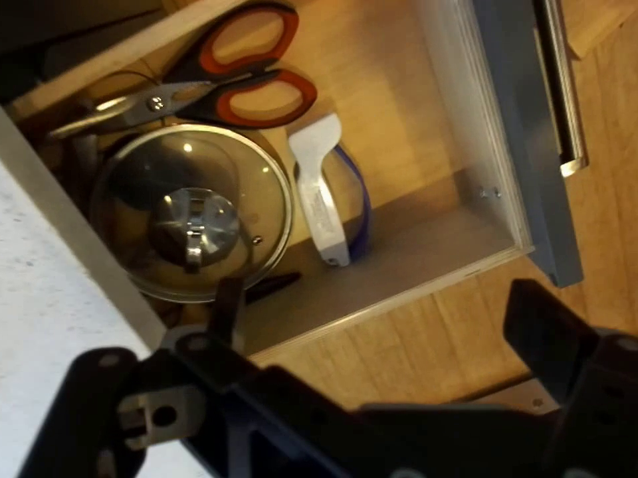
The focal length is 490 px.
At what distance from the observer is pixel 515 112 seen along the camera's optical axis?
0.31m

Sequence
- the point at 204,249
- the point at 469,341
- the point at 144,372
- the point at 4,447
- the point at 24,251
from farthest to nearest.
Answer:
the point at 469,341 > the point at 204,249 > the point at 4,447 > the point at 24,251 > the point at 144,372

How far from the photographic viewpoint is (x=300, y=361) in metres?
0.56

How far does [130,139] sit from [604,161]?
43.7 centimetres

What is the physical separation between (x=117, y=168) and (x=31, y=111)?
0.310 ft

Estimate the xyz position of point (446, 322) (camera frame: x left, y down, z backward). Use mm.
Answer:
(-143, 95, -564)

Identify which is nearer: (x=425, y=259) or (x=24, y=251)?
(x=24, y=251)

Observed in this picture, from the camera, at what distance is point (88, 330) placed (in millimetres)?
297

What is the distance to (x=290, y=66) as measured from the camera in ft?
1.30

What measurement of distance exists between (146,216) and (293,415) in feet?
1.20

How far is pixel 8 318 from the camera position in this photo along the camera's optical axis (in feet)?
0.94

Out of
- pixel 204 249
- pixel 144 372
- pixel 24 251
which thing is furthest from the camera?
pixel 204 249

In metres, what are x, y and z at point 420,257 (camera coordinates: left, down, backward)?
(-0.088, 0.016, -0.435)

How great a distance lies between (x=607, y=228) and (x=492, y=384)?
0.22 m

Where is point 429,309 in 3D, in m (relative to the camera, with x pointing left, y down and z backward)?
(-0.122, 0.079, -0.553)

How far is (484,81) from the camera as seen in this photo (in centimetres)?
32.1

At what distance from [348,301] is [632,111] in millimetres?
309

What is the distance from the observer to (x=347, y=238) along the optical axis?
475 millimetres

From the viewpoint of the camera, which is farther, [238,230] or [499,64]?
[238,230]

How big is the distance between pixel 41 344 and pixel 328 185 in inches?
10.38

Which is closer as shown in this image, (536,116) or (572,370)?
(572,370)

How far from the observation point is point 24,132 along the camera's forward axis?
363mm

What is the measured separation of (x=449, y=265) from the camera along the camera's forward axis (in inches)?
16.13
